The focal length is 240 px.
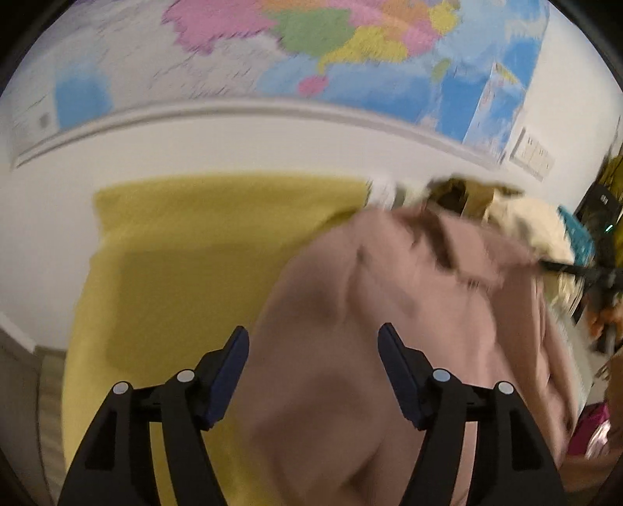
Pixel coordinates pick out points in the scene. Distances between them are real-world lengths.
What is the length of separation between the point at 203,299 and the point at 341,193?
0.238 meters

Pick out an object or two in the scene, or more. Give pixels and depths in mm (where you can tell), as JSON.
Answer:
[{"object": "yellow cloth", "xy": [175, 273], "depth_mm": 217}, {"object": "dark clutter", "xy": [600, 249]}, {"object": "wall map", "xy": [312, 51]}, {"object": "pink garment", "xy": [350, 337], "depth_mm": 181}]

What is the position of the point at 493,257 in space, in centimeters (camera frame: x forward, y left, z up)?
(26.1, -25.4, 1.1)

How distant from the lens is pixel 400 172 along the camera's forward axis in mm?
347

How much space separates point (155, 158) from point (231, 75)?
15.0 cm

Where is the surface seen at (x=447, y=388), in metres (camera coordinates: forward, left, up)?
(0.063, -0.046, -0.041)

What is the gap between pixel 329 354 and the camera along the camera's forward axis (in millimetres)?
171

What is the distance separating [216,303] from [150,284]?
7.5 cm

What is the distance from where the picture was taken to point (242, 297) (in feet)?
0.722

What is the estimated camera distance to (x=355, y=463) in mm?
114

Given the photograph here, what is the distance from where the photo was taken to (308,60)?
0.204 m

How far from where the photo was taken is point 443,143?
0.312m

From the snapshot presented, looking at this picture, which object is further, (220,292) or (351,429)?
(220,292)

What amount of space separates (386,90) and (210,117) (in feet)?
0.755

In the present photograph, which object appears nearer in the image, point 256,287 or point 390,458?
point 390,458

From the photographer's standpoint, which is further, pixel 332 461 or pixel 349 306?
pixel 349 306

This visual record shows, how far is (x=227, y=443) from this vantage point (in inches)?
5.34

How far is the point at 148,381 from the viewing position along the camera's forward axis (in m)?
0.145
